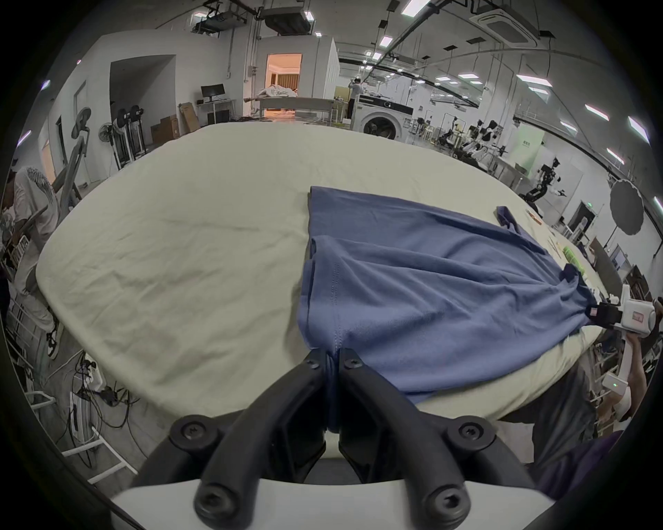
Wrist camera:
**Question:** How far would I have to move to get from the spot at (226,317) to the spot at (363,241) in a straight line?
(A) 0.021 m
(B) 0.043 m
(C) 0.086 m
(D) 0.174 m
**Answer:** (D) 0.174 m

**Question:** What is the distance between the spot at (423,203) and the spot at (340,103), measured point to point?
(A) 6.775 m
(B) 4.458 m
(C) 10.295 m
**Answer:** (A) 6.775 m

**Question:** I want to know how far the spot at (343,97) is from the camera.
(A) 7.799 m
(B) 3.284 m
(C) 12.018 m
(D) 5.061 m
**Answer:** (D) 5.061 m

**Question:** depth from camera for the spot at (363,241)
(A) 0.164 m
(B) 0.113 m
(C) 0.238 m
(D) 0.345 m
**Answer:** (C) 0.238 m

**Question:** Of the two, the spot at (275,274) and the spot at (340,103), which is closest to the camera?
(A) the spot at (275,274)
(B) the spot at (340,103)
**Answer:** (A) the spot at (275,274)

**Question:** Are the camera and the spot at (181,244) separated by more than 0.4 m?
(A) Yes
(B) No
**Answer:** (B) No

